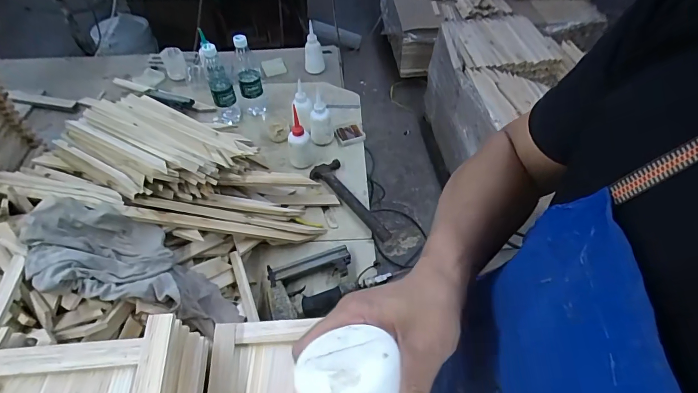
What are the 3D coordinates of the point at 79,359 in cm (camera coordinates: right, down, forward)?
(-28.4, 17.2, 39.5)

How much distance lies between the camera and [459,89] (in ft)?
4.719

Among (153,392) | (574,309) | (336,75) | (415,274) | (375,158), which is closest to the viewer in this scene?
(574,309)

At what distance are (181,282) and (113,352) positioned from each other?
0.274 meters

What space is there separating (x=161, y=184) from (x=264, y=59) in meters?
0.715

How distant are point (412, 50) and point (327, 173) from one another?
1.423m

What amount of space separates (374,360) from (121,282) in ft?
1.921

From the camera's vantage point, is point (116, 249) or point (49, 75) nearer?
point (116, 249)

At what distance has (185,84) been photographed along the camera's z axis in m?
1.234

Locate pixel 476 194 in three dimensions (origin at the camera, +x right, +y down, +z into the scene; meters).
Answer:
(0.126, -0.002, 0.372)

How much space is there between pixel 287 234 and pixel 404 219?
955 millimetres

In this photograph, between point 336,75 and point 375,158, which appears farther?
point 375,158

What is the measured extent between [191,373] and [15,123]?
94.1 centimetres

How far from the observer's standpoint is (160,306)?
63.0 centimetres

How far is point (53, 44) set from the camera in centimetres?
149.8

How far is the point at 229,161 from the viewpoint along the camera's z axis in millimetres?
828

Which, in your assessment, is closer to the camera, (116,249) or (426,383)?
(426,383)

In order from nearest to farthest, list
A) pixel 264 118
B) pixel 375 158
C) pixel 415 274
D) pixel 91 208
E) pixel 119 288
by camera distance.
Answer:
pixel 415 274 → pixel 119 288 → pixel 91 208 → pixel 264 118 → pixel 375 158

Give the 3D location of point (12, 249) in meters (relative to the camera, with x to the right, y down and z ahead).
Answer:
(-0.549, 0.087, 0.612)

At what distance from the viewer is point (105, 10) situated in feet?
5.868

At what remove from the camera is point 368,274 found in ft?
2.506

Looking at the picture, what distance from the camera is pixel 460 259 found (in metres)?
0.310

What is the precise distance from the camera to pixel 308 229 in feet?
2.732
